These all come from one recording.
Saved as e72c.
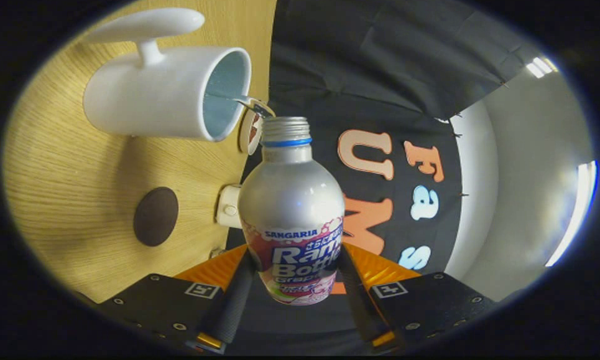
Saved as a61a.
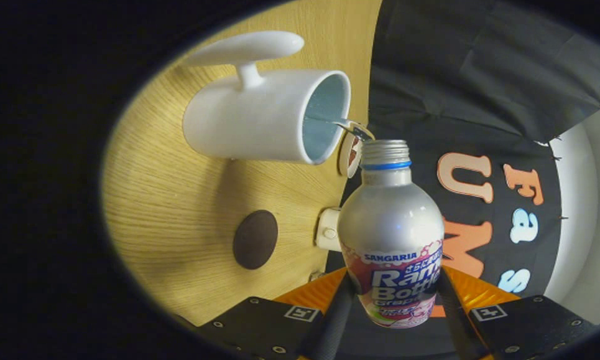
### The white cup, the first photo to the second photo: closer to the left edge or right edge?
right edge

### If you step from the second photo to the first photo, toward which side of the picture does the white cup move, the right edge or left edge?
left edge

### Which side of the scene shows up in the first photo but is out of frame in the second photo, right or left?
right

